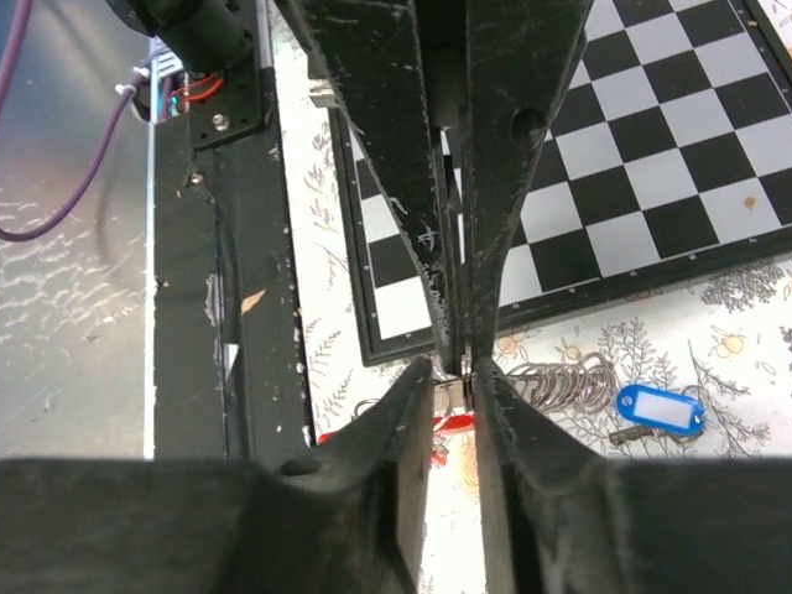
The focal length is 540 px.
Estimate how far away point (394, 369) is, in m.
0.360
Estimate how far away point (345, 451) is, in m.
0.083
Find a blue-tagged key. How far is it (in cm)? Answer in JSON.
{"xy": [660, 408], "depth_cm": 30.8}
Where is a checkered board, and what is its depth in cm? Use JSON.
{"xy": [696, 178], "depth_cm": 33.2}
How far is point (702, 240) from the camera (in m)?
0.318
